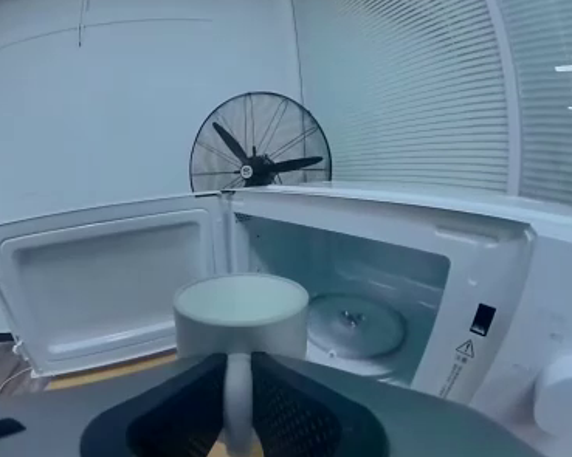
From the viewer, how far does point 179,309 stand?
0.110m

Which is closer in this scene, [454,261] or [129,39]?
[454,261]

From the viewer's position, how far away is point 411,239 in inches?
6.69

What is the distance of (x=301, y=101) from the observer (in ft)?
4.557

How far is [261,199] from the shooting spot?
293 millimetres

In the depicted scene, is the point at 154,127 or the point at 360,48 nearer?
the point at 360,48

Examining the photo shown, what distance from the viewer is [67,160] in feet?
3.319

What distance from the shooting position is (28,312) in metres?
0.187

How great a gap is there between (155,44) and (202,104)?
0.525 m

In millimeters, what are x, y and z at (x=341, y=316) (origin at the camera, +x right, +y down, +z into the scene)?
(95, 144, 377)

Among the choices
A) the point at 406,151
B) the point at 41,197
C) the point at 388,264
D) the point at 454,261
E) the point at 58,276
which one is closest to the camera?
the point at 454,261

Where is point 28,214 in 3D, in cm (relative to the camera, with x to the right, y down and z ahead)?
(-158.3, -11.0, 93.1)

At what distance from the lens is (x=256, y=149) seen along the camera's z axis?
1158 mm

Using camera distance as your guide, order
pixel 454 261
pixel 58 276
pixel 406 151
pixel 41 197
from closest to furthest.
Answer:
pixel 454 261
pixel 58 276
pixel 406 151
pixel 41 197

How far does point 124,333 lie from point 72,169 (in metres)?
1.383

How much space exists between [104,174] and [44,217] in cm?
126.2

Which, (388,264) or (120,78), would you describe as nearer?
(388,264)

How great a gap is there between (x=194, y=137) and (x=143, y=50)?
0.682 meters

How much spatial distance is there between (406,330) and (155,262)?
39.5 cm

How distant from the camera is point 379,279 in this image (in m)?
0.472

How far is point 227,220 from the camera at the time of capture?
34.6 centimetres

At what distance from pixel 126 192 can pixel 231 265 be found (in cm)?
124.8

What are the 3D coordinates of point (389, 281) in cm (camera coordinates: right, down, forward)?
(20.9, 10.2, 45.6)
